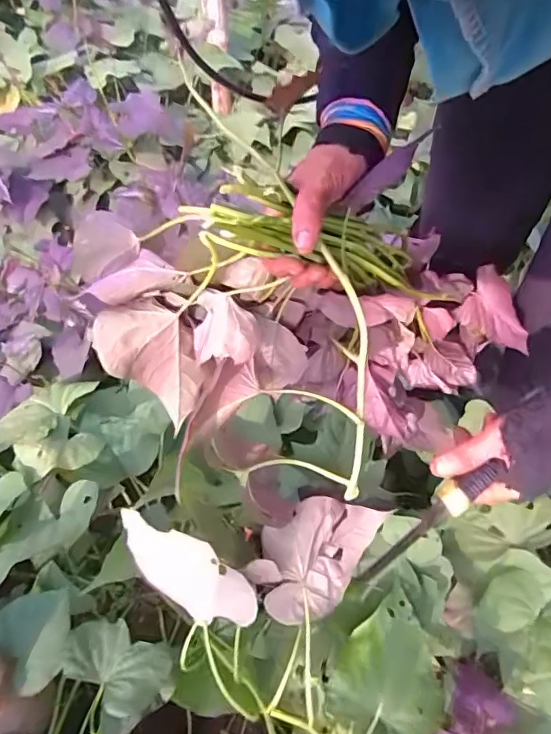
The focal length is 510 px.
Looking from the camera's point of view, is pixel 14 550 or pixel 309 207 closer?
pixel 309 207

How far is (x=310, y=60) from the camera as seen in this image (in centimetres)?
117.9

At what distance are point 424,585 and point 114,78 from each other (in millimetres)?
1102

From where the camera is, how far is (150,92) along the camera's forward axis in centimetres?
100.6

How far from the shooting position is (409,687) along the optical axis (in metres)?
0.48

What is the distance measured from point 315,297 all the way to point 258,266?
6.6 cm

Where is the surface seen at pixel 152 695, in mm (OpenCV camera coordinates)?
(-110, 299, 469)

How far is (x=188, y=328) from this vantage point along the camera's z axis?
0.44 meters

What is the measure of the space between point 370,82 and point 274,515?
14.51 inches

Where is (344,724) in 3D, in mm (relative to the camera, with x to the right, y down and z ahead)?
(73, 376, 527)

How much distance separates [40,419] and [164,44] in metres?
0.89

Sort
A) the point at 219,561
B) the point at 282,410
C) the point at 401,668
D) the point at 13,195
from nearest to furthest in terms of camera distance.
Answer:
the point at 219,561 < the point at 401,668 < the point at 282,410 < the point at 13,195

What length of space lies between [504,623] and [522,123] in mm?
529

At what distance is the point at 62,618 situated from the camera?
0.50m

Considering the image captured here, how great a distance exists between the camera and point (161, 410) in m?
0.67

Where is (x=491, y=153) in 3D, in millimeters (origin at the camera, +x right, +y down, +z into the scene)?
(242, -238, 552)

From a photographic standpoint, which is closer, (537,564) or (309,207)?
(309,207)

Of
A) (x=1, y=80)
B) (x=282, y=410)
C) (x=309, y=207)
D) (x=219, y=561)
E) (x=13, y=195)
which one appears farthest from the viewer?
(x=1, y=80)

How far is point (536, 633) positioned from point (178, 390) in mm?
432

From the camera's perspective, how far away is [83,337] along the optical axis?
803mm

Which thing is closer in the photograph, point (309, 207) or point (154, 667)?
point (309, 207)

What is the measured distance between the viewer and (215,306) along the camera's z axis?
39.8 cm

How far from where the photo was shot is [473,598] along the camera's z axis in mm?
550
